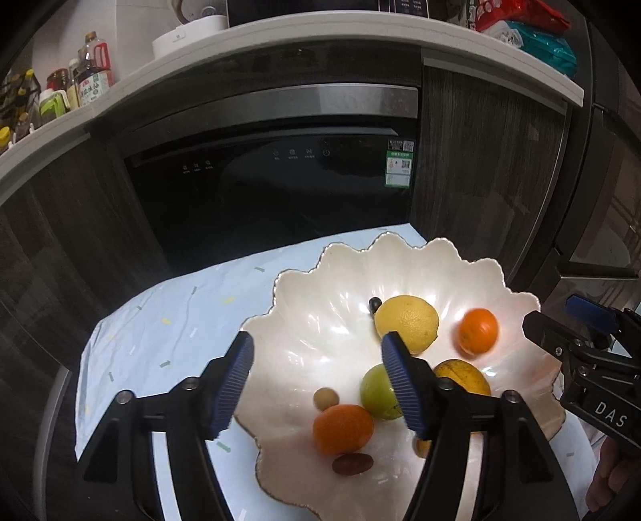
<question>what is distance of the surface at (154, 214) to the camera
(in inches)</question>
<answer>18.9 in.</answer>
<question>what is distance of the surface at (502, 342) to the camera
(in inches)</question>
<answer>7.6 in.</answer>
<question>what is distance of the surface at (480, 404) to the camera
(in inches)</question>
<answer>2.5 in.</answer>
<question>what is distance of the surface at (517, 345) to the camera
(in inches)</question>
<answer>7.0 in.</answer>
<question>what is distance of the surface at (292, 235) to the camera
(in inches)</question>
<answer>19.4 in.</answer>
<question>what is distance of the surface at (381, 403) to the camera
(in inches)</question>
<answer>6.3 in.</answer>
